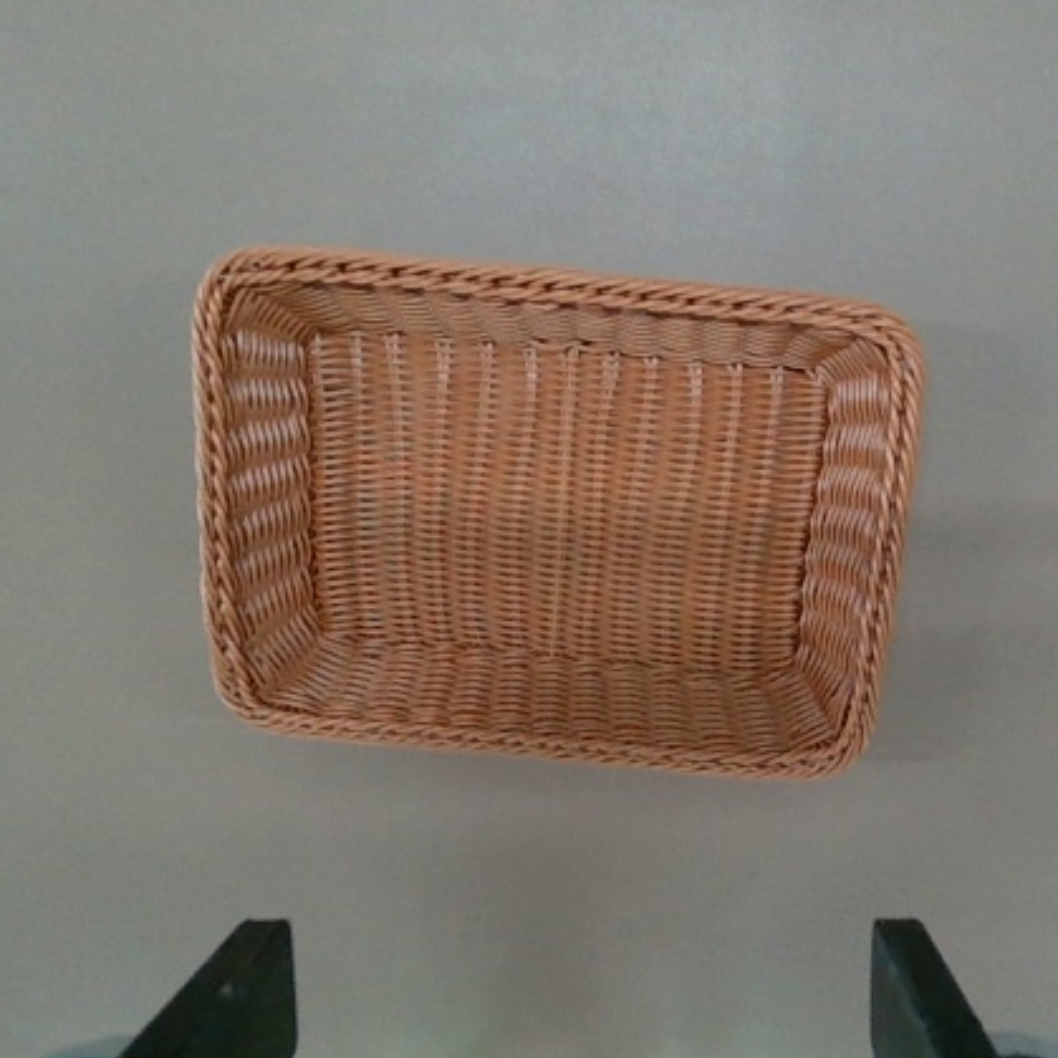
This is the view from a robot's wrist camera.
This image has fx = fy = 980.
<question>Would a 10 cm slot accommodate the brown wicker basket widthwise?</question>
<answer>No</answer>
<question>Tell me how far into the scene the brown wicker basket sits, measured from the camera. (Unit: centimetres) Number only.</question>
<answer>54.2</answer>
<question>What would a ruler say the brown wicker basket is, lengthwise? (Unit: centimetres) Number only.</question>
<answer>34.4</answer>
